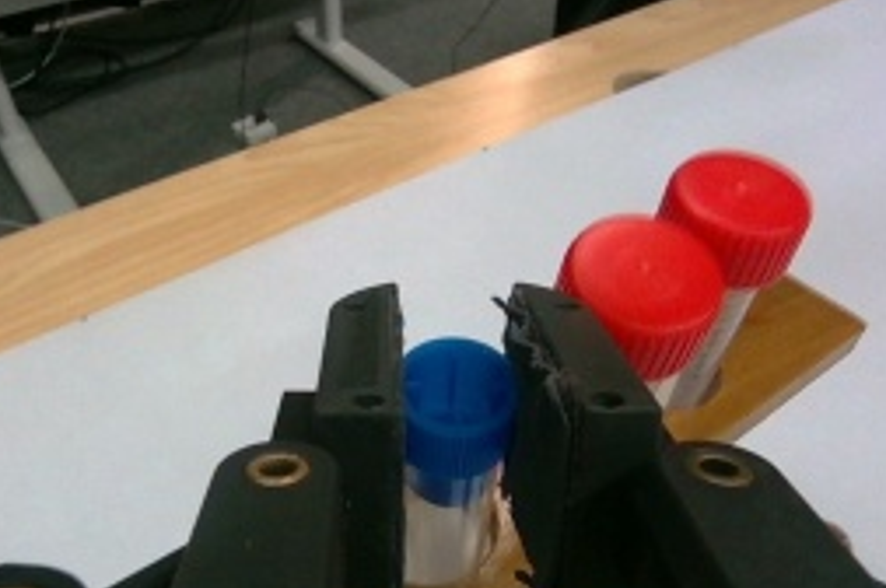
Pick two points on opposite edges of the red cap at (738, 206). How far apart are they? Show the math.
Real span ≈ 2.1 cm
Edges: (689, 157), (791, 258)
Span in pixels = √((791 - 689)² + (258 - 157)²) = 144 px
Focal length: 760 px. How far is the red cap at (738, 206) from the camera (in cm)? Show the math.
Distance from the camera = focal length · real span / span in pixels = 760 · 2.1 / 144 = 11.1 cm
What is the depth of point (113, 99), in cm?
167.2
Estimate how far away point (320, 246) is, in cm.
31.4
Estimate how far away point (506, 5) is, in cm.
204.1
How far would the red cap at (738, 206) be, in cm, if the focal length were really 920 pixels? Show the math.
Distance from the camera = focal length · real span / span in pixels = 920 · 2.1 / 144 = 13.4 cm
